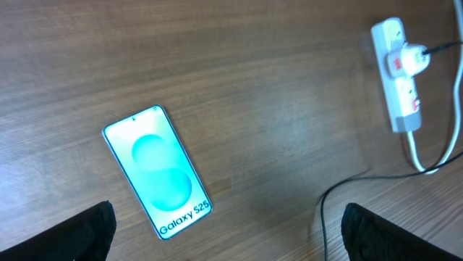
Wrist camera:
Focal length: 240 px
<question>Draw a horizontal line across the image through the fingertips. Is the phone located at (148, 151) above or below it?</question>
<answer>The phone located at (148, 151) appears above the fingertips in the image.</answer>
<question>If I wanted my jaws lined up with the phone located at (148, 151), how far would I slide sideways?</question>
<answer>It's 9.3 cm to the left.</answer>
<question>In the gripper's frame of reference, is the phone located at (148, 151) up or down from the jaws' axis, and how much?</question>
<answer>Shift 6.4 cm down.</answer>
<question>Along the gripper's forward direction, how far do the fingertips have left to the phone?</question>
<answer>About 15.6 cm along the axis.</answer>
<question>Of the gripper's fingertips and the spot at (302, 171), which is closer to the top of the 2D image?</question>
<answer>The spot at (302, 171) is nearer the top of the 2D image than the gripper's fingertips.</answer>
